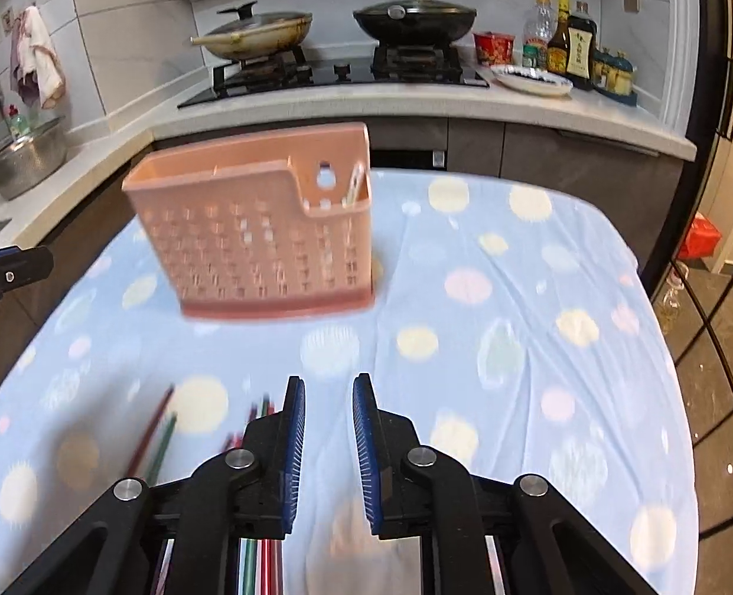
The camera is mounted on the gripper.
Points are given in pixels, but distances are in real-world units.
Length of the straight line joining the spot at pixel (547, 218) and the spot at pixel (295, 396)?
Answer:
41.5 cm
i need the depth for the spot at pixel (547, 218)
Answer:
41.4 cm
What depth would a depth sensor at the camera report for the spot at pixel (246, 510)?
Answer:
6.4 cm
